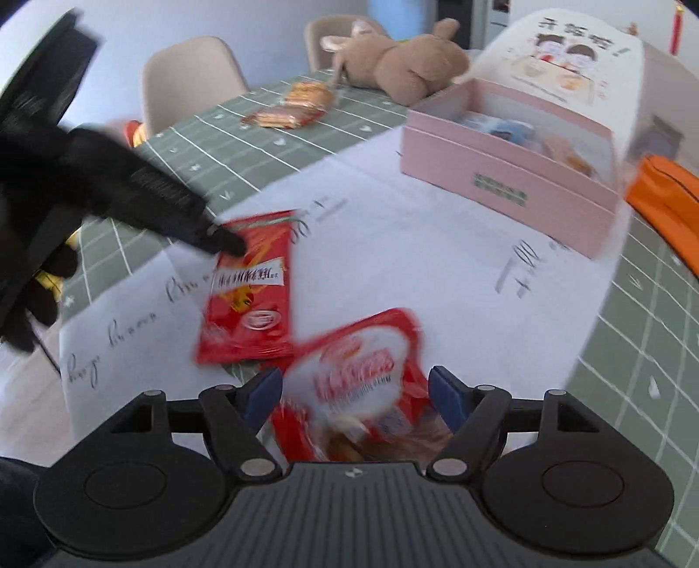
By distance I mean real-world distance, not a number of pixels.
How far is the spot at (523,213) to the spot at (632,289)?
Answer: approx 12.2 cm
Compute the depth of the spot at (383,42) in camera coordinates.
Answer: 40.7 cm from the camera.
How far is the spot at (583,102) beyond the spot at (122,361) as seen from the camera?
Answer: Approximately 13.3 cm.
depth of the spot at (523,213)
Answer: Estimated at 24.4 cm.
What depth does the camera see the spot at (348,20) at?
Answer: Close to 83.2 cm.
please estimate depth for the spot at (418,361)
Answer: Its depth is about 17.9 cm.
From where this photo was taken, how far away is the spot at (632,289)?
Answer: The spot at (632,289) sits about 20.4 cm away.
